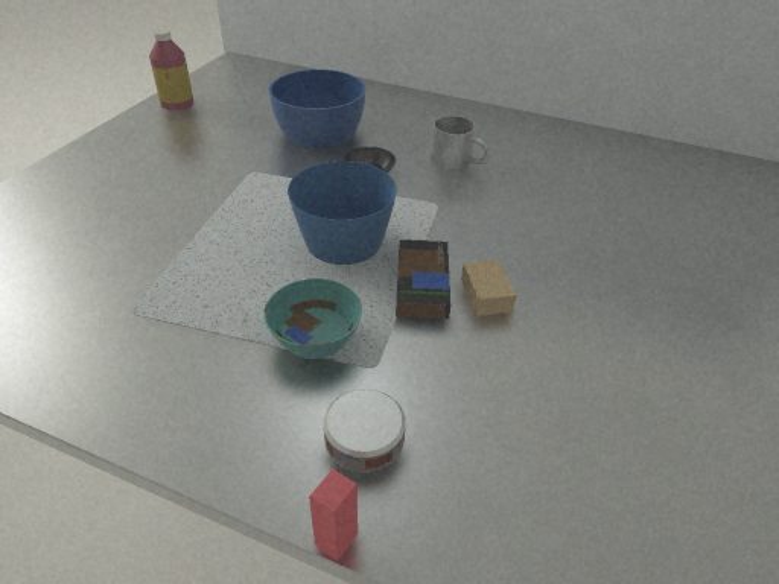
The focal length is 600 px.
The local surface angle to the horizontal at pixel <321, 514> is 89 degrees.
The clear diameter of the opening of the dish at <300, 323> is 11.4cm.
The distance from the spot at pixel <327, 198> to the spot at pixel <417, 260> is 18.7cm.
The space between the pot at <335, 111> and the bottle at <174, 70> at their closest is 19.5cm.
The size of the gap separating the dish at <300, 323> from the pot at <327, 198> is 7.0cm.
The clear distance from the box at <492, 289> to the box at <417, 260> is 1.9cm.
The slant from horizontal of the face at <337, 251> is 76 degrees.
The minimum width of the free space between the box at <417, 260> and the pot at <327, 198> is 2.3cm.
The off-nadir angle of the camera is 48 degrees.
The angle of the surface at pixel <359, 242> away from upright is 13 degrees.
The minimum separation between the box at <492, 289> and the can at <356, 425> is 19.4cm.
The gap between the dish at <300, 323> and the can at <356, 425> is 6.3cm.
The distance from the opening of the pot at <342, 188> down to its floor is 8.9cm.
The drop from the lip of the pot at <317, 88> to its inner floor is 8.1cm.
